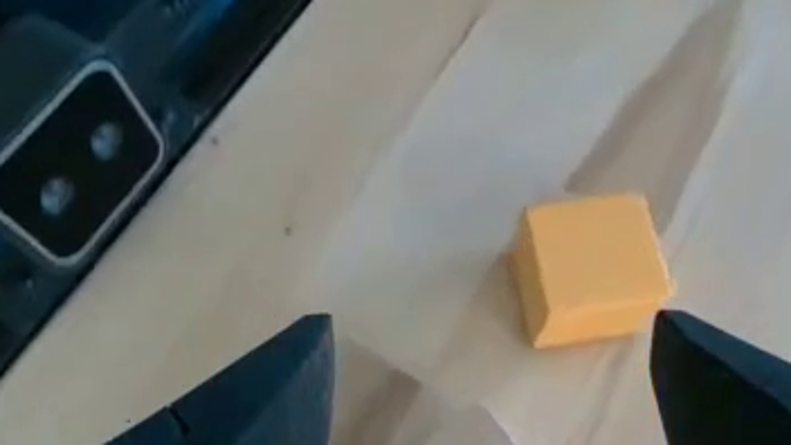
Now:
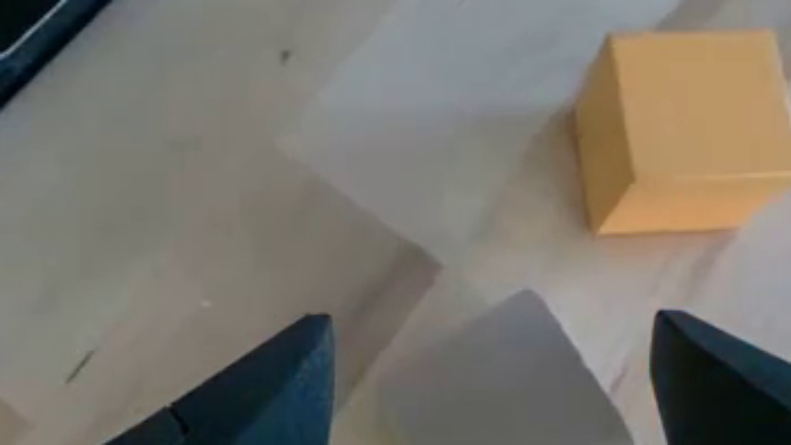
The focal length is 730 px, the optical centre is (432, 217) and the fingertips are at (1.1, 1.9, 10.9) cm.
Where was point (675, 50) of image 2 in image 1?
[573, 214]
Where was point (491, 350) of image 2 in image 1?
out of view
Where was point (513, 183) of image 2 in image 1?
[468, 315]
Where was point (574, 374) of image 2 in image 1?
out of view
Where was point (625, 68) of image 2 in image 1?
[537, 231]
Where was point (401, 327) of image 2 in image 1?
[393, 435]
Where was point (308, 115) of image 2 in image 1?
[310, 274]
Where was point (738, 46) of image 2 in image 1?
[618, 206]
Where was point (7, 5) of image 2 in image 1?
[82, 220]
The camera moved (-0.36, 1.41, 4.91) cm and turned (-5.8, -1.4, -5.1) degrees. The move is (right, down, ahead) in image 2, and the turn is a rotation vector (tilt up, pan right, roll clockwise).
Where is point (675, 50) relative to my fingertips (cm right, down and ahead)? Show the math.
Same point in image 1: (573, 214)
Lens distortion: small
Without the rotation = (573, 214) rotated by (5.8, 1.4, 5.1) degrees = (595, 153)
Parallax in y = 153 - 50 = 103 px
Pixels from centre = 153 - 217 = -64 px
Depth = (focal length * move down - pixels from centre * move ahead) / parallax = (730 * 1.41 - (-64) * 4.91) / 103 = (1029.3 - (-314.24)) / 103 = 1343.54 / 103 = 13.0 cm
Right of the camera = (x - centre x) * depth / focal length = (675 - 432) * 13.0 / 730 = 4.3 cm
Down from the camera = (y - centre y) * depth / focal length = (50 - 217) * 13.0 / 730 = -3.0 cm
Offset = (right, down, depth) - fingertips = (4.3, -3.0, 13.0) - (1.1, 1.9, 10.9) = (3.2, -4.9, 2.1) cm
Between the fingers? no
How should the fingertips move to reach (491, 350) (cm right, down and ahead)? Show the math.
Same point in image 1: out of view, so can't triangulate
Depth by eye: about 11.0 cm
Right of the camera = (x - centre x) * depth / focal length = (491 - 432) * 11.0 / 730 = 0.9 cm
Down from the camera = (y - centre y) * depth / focal length = (350 - 217) * 11.0 / 730 = 2.0 cm
Offset = (right, down, depth) - fingertips = (0.9, 2.0, 11.0) - (1.1, 1.9, 10.9) = (-0.2, 0.1, 0.1) cm
Between the fingers? yes
